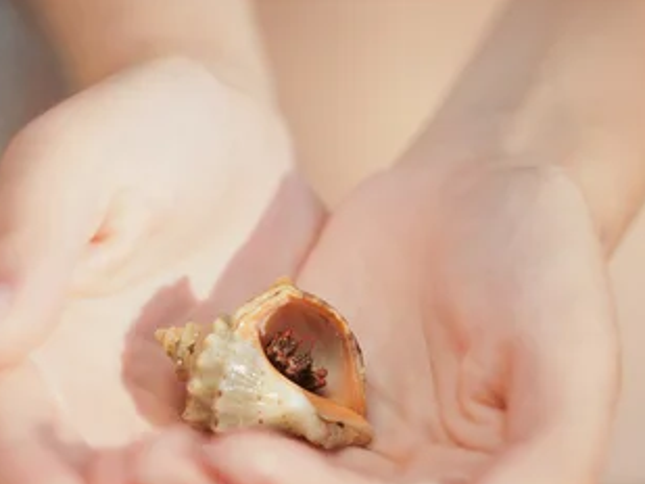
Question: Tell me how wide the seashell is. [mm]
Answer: 31

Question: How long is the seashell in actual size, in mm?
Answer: 45

